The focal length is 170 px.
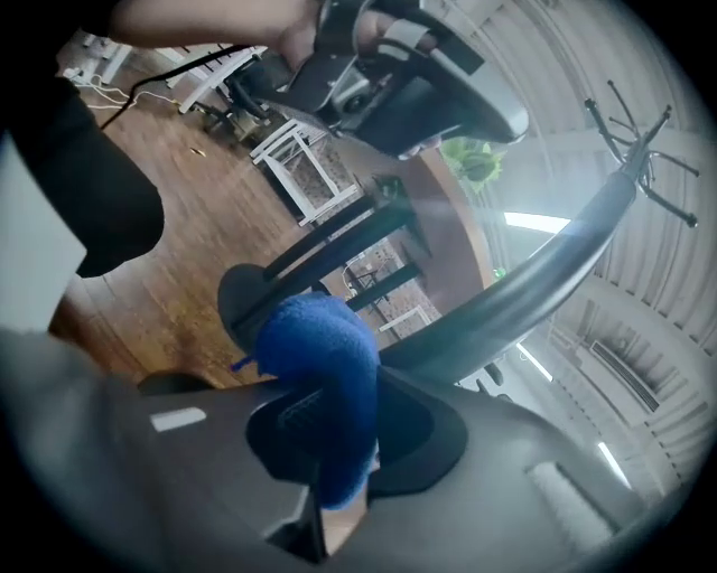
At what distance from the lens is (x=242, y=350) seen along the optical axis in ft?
1.732

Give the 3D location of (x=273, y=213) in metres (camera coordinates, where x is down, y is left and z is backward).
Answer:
(-0.665, 0.823, -1.429)

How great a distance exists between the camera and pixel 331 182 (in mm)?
1740

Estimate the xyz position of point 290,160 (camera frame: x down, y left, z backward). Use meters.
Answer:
(-1.778, 1.016, -2.026)

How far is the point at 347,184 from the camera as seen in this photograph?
2.262 meters

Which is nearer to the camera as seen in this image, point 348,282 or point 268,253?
point 268,253

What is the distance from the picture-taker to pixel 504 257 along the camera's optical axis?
2.481 metres

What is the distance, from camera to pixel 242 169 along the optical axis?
1.217 metres

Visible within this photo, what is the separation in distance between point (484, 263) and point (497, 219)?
2.957m

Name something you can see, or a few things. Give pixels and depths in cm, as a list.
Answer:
- cloth (318, 359): 8.7 cm

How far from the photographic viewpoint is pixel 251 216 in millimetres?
1051

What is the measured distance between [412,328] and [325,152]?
3.602 meters

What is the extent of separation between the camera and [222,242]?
0.690m

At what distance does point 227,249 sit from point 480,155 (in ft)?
3.461

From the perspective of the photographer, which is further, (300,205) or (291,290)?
(300,205)

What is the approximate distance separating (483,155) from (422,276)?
51.5 centimetres

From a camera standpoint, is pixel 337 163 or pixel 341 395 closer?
pixel 341 395

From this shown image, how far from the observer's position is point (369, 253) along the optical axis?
278.2cm
